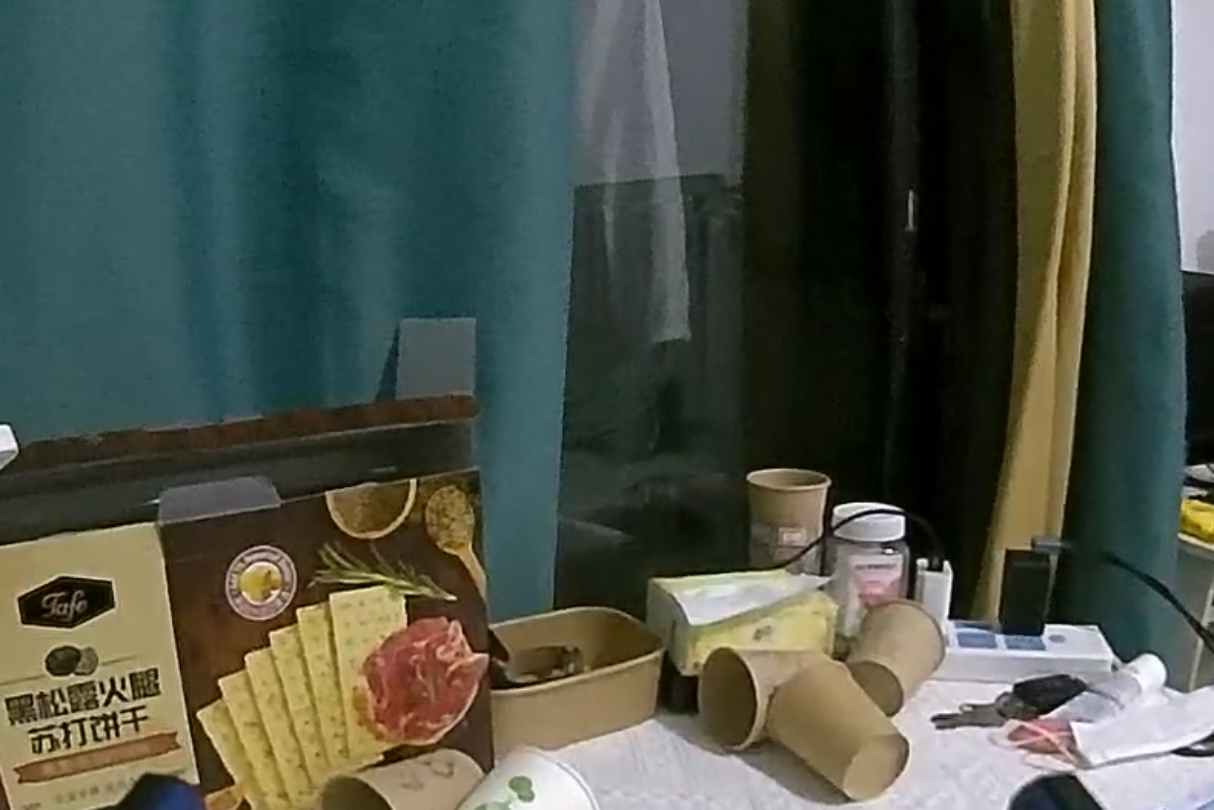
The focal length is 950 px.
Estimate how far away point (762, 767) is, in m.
0.631
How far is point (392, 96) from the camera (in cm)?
57.5
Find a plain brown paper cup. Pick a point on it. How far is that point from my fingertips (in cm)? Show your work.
Where the fingertips would meet: at (602, 751), depth ~ 13.1 cm
Plain brown paper cup: at (824, 718), depth ~ 59.7 cm
Ahead = object depth - fingertip depth = 59.7 - 13.1 = 46.6 cm
Right of the fingertips ~ 14.4 cm
Down from the fingertips ~ 10.4 cm
Straight-line distance = sqrt(ahead**2 + right**2 + down**2) = sqrt(46.6**2 + 14.4**2 + 10.4**2) = 49.9 cm
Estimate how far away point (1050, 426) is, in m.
1.143
